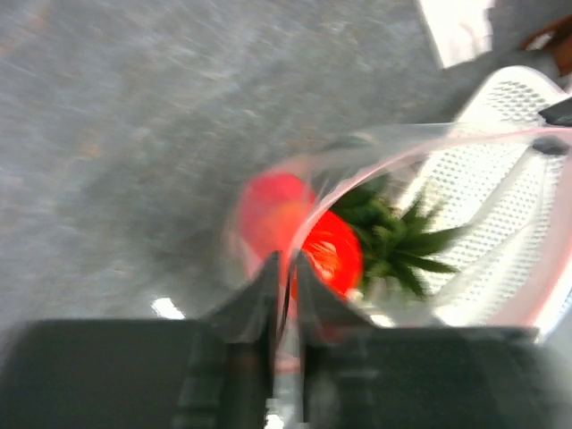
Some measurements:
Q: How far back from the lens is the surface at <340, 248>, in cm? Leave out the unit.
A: 24.5
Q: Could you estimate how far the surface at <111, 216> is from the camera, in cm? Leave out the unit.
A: 39.5
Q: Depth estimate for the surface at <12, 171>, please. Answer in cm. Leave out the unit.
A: 37.6
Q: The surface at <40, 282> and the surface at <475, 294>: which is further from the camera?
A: surface at <475, 294>
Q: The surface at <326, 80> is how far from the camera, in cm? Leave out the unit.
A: 48.6
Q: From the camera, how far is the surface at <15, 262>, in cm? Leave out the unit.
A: 36.6
